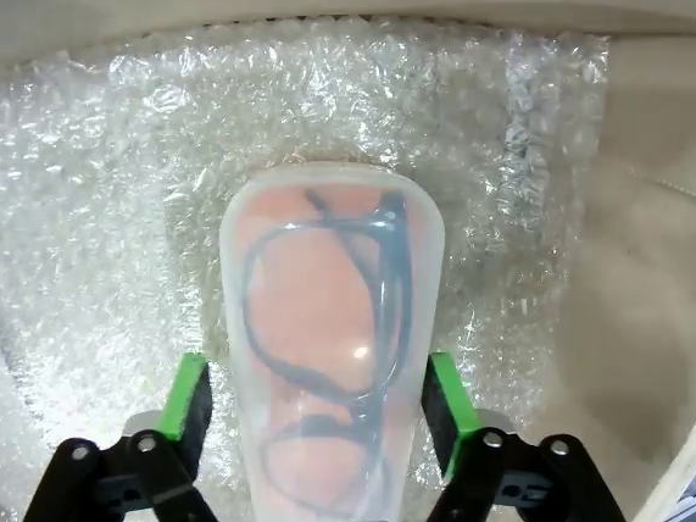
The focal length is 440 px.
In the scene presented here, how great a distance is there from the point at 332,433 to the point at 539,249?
0.304 ft

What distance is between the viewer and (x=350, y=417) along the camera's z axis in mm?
140

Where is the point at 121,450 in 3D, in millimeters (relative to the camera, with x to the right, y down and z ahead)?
(-54, 46, 89)

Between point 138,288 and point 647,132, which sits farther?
point 138,288

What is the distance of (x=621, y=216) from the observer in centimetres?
10.3

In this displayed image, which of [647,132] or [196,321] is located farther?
[196,321]

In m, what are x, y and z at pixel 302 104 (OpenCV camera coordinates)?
(-0.013, -0.045, 0.122)

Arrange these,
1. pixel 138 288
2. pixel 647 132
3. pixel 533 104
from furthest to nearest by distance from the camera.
pixel 138 288, pixel 533 104, pixel 647 132

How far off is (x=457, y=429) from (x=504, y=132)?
8.8cm

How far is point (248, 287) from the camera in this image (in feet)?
0.42

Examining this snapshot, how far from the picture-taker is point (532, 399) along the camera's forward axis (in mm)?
150

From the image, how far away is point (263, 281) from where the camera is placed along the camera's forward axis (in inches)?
4.96

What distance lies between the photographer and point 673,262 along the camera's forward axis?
3.40 inches

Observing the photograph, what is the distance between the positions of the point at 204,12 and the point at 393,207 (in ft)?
0.24

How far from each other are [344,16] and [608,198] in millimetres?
90

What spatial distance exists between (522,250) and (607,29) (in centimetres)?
7.4

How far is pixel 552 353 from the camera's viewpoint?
13.8 centimetres

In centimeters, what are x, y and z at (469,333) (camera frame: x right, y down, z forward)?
(4.3, 2.6, 15.0)

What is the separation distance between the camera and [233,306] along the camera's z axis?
129 mm

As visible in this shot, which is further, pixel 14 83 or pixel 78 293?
pixel 78 293

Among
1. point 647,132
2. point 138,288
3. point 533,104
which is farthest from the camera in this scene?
point 138,288

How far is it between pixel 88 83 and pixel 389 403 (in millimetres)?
139

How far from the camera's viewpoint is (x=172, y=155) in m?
0.12
